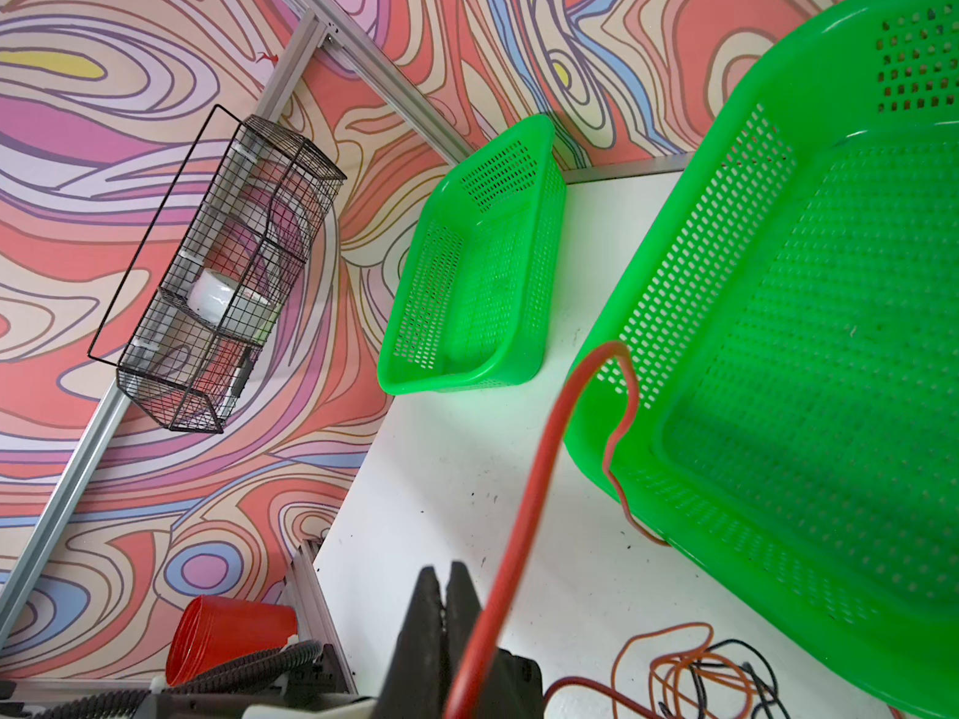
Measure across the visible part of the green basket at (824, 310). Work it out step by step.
True size ≈ 40.1 cm
Edges: (814, 19), (814, 655)
Apparent size = 655 − 19 = 636 px
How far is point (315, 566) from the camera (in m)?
0.720
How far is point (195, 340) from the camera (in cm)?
60.2
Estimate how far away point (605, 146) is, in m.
0.563
